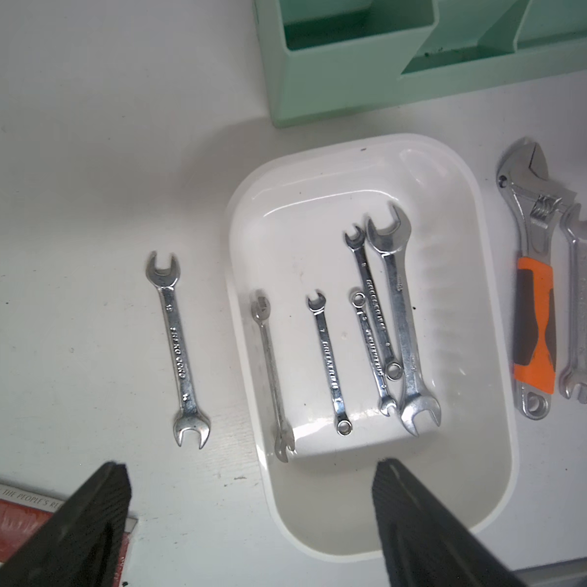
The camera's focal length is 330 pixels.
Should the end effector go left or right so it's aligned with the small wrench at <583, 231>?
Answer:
Right
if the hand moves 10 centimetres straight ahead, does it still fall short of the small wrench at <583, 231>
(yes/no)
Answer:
Yes
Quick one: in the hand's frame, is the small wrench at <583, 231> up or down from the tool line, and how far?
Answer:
Up: 0.7 centimetres
